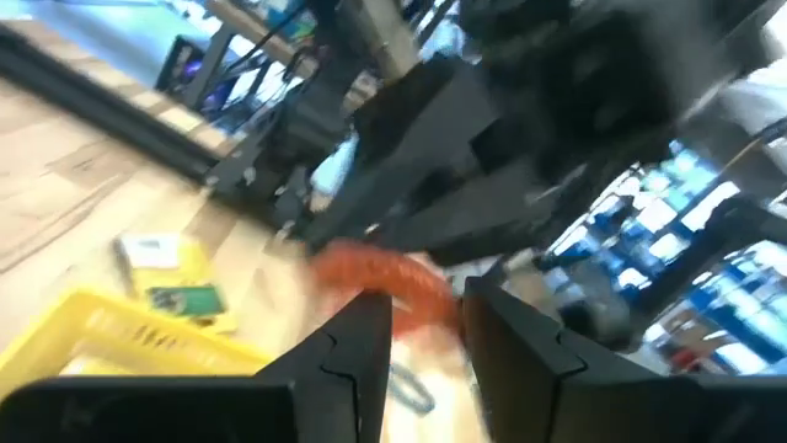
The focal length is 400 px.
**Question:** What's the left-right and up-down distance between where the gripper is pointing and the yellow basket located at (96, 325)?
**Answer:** 0.20 m to the left / 0.09 m down

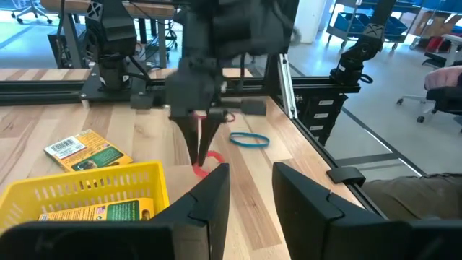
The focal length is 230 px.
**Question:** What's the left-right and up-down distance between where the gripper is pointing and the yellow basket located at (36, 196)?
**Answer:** 0.22 m to the left / 0.10 m down

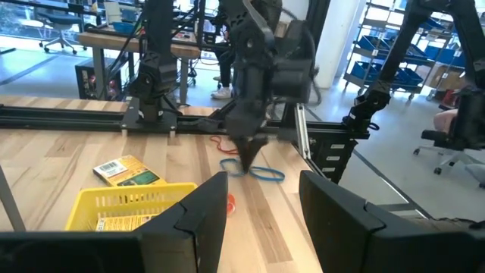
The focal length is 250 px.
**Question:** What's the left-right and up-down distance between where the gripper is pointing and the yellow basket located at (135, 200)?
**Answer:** 0.16 m to the left / 0.14 m down

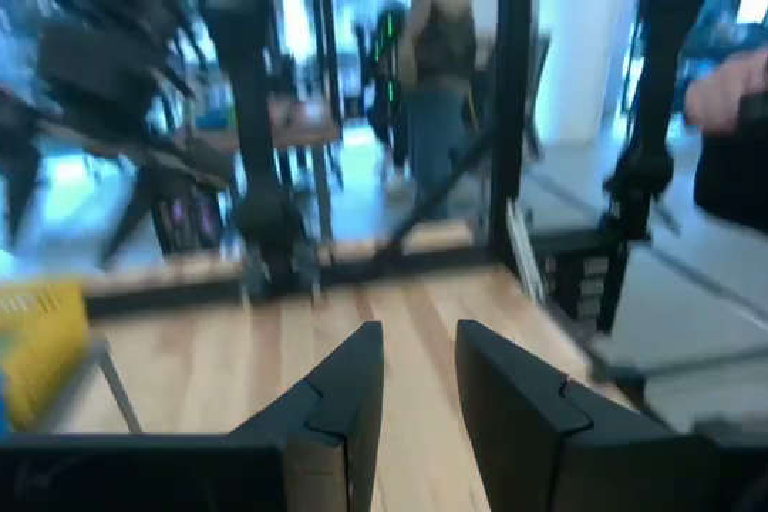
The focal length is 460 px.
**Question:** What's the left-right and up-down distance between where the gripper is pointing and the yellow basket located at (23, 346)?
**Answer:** 0.24 m to the left / 0.09 m down

